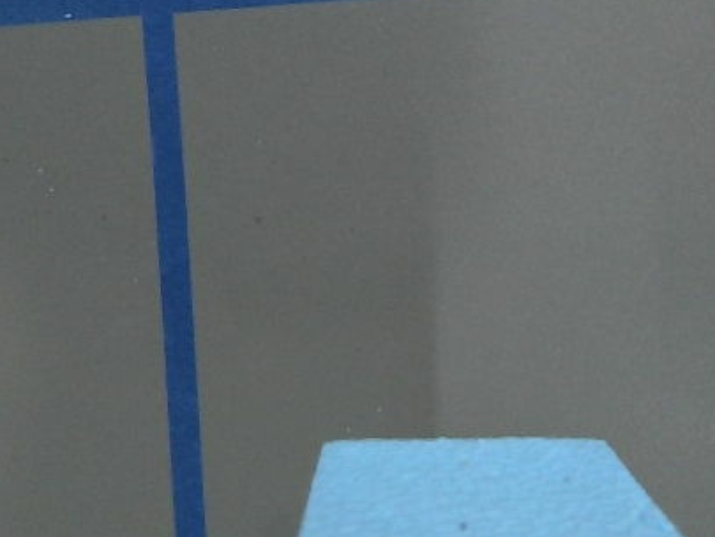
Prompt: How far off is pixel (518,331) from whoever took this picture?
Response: 25.9cm

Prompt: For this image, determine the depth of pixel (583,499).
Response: 14.2cm

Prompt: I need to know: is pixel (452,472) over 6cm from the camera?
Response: yep

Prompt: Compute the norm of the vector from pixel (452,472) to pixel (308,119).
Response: 14.0cm

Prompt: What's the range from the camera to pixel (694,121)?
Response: 25.0cm

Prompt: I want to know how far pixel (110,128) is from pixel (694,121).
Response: 18.6cm

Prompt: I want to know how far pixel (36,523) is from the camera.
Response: 27.5cm

